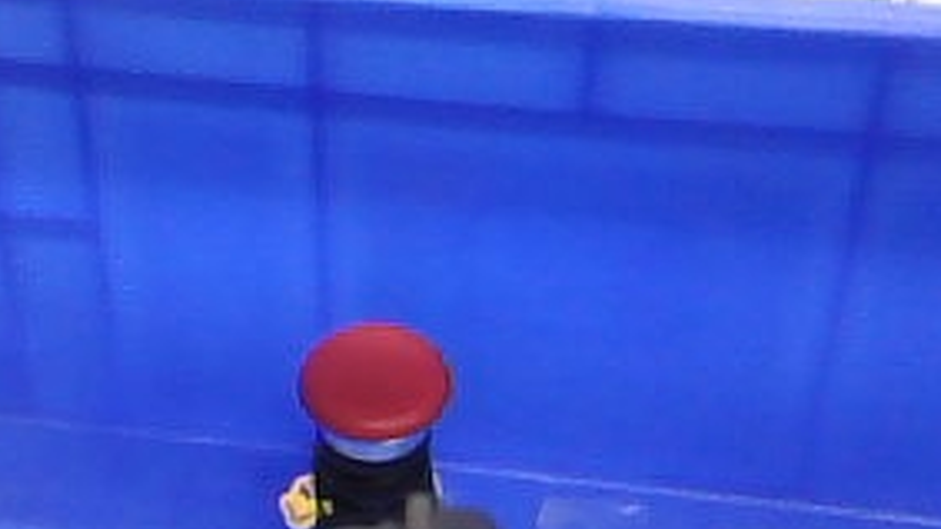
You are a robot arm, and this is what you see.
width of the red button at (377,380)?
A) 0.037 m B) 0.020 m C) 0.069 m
A) 0.037 m
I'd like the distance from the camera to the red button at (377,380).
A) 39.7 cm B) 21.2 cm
A) 39.7 cm
